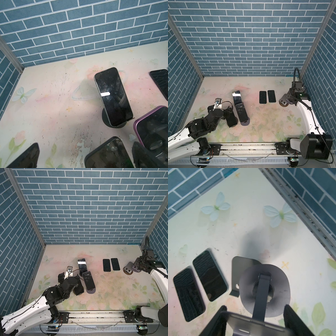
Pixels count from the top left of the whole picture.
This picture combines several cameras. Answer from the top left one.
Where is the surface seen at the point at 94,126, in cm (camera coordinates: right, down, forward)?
(3.5, 13.5, 31.1)

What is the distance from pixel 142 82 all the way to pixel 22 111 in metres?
0.523

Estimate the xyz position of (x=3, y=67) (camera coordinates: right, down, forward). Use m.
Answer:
(-0.446, -0.084, 0.537)

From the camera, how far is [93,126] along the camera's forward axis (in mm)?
310

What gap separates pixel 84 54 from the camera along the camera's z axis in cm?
63.8

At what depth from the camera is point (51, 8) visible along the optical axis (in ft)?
1.524

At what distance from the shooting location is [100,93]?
25.9 cm

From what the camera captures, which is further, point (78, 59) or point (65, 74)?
point (78, 59)

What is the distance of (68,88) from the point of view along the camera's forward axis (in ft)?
1.454

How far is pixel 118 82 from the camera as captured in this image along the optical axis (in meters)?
0.267

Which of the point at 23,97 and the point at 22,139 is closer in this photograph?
the point at 22,139

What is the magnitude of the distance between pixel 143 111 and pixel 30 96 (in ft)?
1.577

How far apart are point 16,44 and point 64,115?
491 millimetres

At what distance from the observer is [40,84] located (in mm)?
491

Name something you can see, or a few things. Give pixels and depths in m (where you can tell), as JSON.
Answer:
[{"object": "purple-edged phone", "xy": [160, 131], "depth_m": 0.154}, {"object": "dark phone", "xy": [112, 96], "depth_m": 0.261}, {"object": "black-cased phone", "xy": [109, 154], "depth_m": 0.145}, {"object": "round black phone stand", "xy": [105, 117]}]

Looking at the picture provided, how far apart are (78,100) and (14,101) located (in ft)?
1.001

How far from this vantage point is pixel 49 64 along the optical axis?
1.973 ft

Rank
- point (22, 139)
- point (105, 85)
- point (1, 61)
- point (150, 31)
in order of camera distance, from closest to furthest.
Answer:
point (105, 85)
point (22, 139)
point (1, 61)
point (150, 31)
